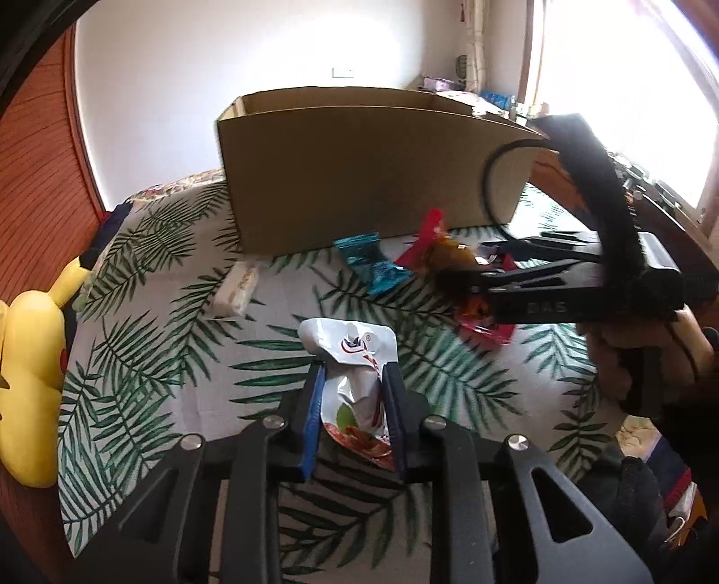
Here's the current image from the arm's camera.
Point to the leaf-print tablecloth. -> [157, 360]
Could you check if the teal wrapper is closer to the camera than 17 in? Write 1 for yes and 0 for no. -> 1
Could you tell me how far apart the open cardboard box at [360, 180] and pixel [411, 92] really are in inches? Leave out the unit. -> 11.0
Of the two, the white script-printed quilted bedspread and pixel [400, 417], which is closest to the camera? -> white script-printed quilted bedspread not found
